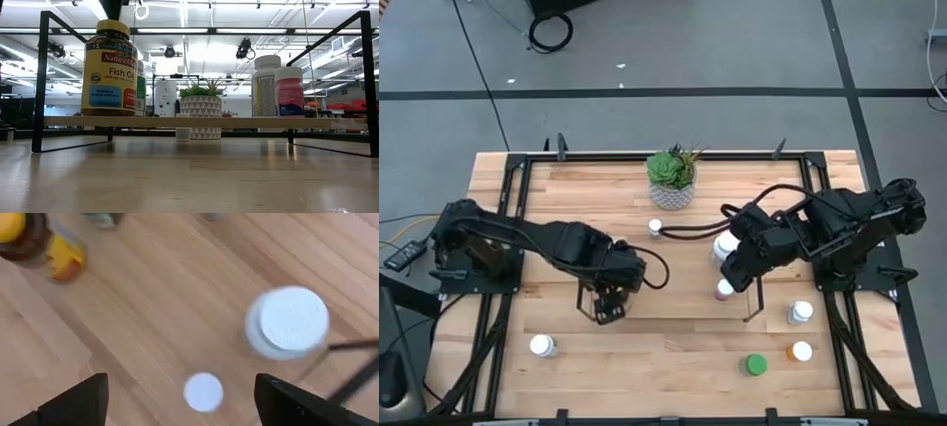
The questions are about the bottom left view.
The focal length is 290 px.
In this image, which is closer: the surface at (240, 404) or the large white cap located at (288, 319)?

The large white cap located at (288, 319).

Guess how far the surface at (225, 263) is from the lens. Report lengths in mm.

Around 388 millimetres.

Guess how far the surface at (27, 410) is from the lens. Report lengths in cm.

Around 43.1 centimetres.

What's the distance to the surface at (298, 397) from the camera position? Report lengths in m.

Around 0.085 metres.

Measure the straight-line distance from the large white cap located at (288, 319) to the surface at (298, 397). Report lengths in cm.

Around 16.1 centimetres.

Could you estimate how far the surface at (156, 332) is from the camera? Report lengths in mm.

Around 383 millimetres.

